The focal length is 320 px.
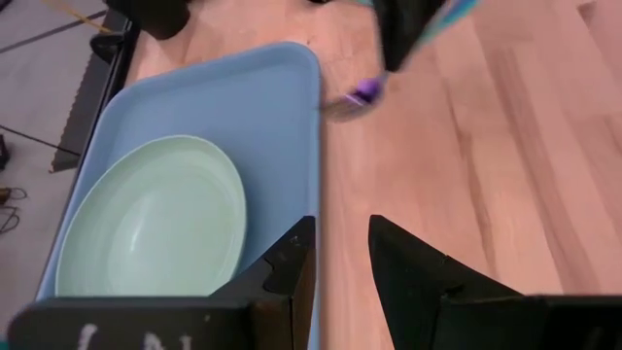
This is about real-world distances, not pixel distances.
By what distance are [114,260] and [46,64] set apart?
3.19m

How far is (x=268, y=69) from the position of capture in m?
0.43

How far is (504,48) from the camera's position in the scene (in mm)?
328

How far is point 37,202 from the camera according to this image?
2008 millimetres

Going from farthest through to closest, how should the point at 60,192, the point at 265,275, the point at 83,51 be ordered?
the point at 83,51
the point at 60,192
the point at 265,275

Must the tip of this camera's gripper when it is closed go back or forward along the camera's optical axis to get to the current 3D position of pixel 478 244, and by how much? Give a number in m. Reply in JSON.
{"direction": "forward", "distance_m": 0.157}

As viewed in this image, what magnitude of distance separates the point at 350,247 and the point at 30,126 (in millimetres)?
3007

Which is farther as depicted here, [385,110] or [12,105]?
[12,105]

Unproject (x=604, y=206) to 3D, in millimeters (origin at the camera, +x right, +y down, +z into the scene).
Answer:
(230, 22, 247)

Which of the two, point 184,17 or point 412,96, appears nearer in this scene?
point 412,96

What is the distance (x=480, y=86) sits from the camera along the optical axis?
0.32m

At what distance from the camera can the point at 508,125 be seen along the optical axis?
29.6 cm

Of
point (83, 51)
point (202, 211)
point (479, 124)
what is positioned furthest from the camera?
point (83, 51)

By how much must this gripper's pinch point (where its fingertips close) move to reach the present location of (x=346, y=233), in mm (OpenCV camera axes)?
(22, 35, 199)

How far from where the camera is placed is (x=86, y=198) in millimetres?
398

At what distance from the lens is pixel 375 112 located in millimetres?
350

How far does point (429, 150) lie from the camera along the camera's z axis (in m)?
0.31

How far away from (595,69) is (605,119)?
0.05 m

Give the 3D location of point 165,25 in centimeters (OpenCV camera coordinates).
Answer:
(-24.8, -25.6, 52.3)

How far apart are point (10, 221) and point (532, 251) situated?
2.80 m

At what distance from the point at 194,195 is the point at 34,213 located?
228.2 centimetres

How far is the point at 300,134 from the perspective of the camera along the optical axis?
14.62 inches

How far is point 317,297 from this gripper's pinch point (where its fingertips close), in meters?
0.19

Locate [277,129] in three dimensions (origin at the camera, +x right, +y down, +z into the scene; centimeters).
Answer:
(-4.5, -5.9, 38.6)

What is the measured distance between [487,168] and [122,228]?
0.43 metres

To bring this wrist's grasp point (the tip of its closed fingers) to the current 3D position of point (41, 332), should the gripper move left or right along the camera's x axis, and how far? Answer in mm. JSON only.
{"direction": "left", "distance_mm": 42}

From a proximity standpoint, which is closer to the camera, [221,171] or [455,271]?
[455,271]
